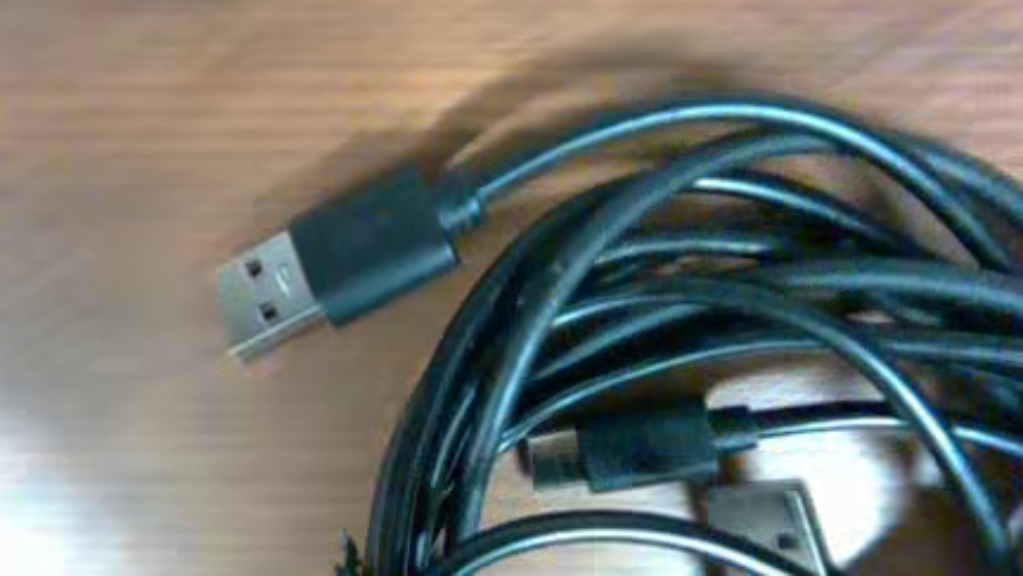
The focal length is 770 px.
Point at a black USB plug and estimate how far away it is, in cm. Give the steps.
Location: (365, 245)
Edge pixels: (320, 208), (370, 309)
Apparent span = √((370 - 320)² + (309 - 208)²) = 113 px
True span ≈ 1.9 cm
Distance from the camera = focal length · true span / apparent span = 770 · 1.9 / 113 = 12.9 cm
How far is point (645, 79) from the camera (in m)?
0.131
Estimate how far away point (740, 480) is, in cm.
13.5
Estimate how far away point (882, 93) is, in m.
0.128
